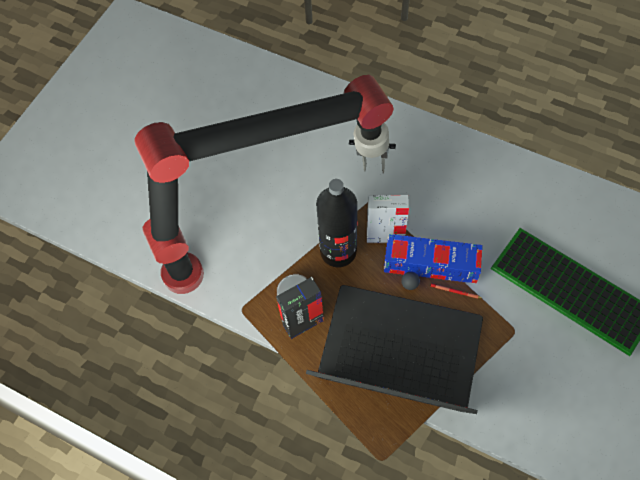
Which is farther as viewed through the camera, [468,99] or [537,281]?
[468,99]

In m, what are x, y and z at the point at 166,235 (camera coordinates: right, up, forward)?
(-0.317, 0.009, 1.565)

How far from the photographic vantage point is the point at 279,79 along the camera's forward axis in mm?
2054

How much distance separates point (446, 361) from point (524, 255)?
325 millimetres

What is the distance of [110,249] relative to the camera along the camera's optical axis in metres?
1.844

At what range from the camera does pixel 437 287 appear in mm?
1759

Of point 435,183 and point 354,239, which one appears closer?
point 354,239

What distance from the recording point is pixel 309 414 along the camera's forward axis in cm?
234.1

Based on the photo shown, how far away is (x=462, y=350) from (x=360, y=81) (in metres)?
0.632

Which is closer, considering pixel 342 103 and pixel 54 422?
pixel 54 422

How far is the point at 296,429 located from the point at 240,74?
107.3 centimetres

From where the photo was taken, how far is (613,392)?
1.645 meters

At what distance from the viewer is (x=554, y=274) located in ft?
5.754

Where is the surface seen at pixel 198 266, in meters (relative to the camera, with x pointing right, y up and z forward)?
(-0.285, -0.062, 1.777)

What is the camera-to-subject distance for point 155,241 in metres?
1.590

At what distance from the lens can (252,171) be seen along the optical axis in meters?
1.928

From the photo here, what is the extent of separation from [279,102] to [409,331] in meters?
0.722
